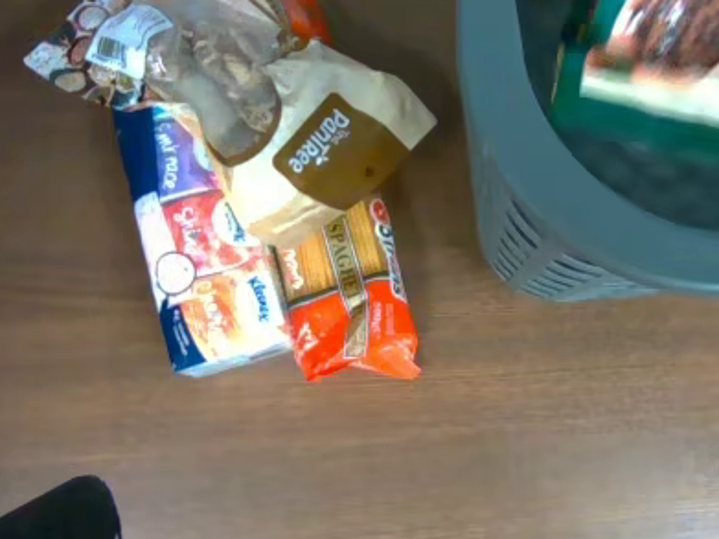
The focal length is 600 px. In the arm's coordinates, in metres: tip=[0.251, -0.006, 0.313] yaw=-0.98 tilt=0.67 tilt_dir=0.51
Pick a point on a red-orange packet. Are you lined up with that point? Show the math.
Red-orange packet: pixel (352, 322)
Going straight down, the gripper lands at: (408, 447)
Gap right in the picture ~ -0.039 m
Gap up in the picture ~ 0.078 m
Picture right, in the arm's axes = (cos(yaw), sin(yaw)) = (cos(-0.98), sin(-0.98)) = (0.557, -0.830)
Picture up, in the arm's axes = (-sin(yaw), cos(yaw)) = (0.830, 0.557)
Move = gap right * picture right + gap up * picture up = -0.039 * (0.557, -0.830) + 0.078 * (0.830, 0.557) = (0.043, 0.076) m
New position = tip + move = (0.251, -0.006) + (0.043, 0.076) = (0.294, 0.070) m
Length of the move = sqrt(0.043**2 + 0.076**2) = 0.087 m
Lined up (within 0.02 m)? 0.087 >= 0.02, so no
